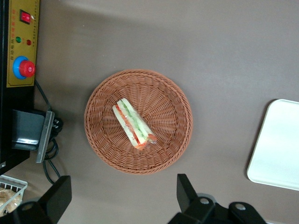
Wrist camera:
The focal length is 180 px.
Is the round reddish-brown wicker basket seen at <140, 168> small enough across to fit a 0.2 m opening? Return JSON. -> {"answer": false}
Measure the sandwich seen at <133, 125> to the cream tray seen at <278, 145>, straight line. Measure in m. Return JSON. -> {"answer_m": 0.440}
In this picture, how far from the camera is the cream tray seen at <278, 145>, in m? Return JSON. -> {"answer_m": 0.540}
